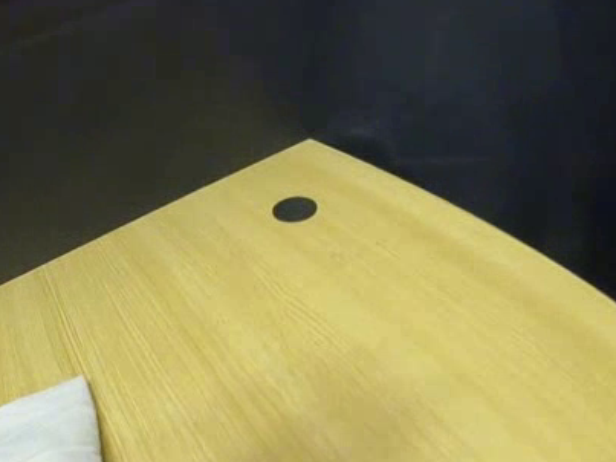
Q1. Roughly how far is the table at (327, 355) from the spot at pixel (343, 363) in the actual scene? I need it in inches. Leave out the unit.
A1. 0.6

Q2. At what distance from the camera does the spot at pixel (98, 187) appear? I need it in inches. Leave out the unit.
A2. 21.9

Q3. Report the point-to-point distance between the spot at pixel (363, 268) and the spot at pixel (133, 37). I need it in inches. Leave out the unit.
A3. 14.3

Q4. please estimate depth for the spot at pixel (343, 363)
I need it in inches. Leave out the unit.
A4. 16.2

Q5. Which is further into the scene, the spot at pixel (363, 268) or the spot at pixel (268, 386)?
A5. spot at pixel (363, 268)

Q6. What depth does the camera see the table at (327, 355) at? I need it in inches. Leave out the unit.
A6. 16.5

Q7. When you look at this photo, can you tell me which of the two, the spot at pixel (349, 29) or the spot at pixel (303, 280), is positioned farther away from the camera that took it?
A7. spot at pixel (349, 29)

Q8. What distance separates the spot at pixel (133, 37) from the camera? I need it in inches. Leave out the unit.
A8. 18.6

